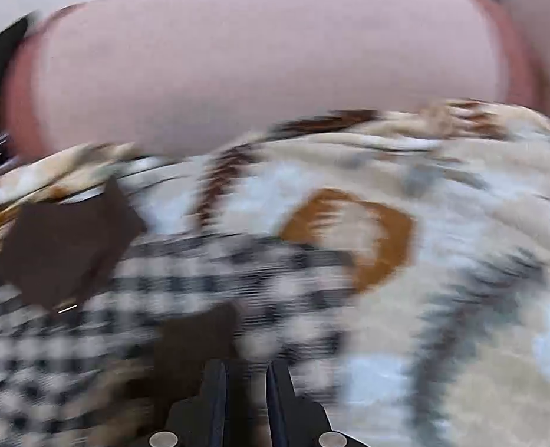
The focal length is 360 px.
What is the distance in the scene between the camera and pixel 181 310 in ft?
0.837

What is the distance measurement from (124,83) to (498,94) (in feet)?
1.676

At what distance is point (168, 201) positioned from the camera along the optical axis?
37.4 centimetres

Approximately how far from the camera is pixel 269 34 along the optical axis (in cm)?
40.7

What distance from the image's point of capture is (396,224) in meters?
0.320

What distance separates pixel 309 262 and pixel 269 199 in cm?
9.1

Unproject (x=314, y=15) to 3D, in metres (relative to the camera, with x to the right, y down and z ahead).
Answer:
(0.055, -0.267, 0.406)

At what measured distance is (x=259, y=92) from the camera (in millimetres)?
428

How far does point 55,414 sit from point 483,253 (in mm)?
373

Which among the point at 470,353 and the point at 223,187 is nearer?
the point at 470,353

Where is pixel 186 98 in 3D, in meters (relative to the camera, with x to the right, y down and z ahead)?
(-0.106, -0.158, 0.423)

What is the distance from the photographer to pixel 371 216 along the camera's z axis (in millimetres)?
331

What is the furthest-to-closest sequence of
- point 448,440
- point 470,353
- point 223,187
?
point 223,187, point 470,353, point 448,440

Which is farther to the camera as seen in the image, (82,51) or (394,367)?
(82,51)

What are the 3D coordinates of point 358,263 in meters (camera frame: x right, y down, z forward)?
(0.070, 0.032, 0.295)

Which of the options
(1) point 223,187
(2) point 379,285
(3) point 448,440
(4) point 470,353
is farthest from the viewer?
(1) point 223,187

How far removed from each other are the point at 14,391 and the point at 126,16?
45.5 cm

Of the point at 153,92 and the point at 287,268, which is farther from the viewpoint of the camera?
the point at 153,92

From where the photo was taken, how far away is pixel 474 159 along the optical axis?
0.379 metres

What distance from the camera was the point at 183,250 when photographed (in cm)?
30.9

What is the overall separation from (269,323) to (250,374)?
0.158 ft

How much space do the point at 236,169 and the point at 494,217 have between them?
28.4 cm

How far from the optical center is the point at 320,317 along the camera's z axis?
0.850 feet
